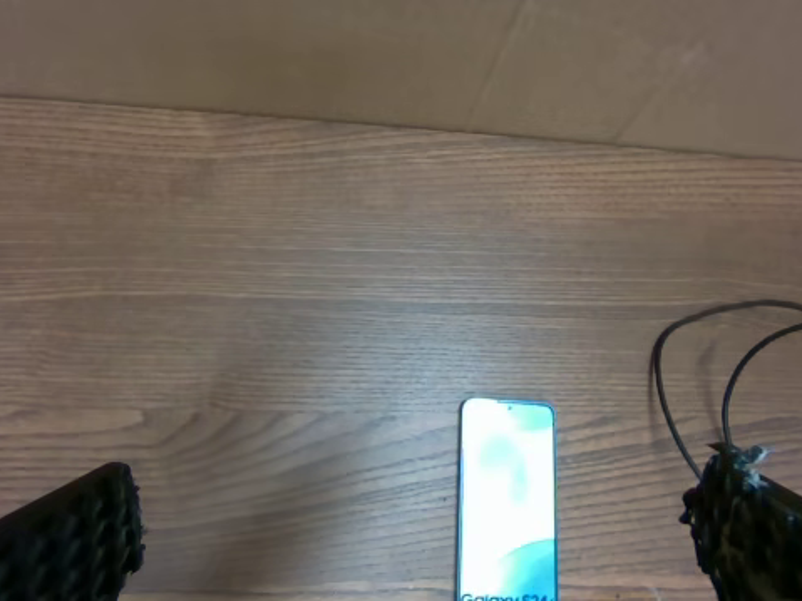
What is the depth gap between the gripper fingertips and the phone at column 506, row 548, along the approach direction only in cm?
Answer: 21.0 cm
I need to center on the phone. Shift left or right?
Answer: right
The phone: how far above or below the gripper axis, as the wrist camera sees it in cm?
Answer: 27.0 cm down
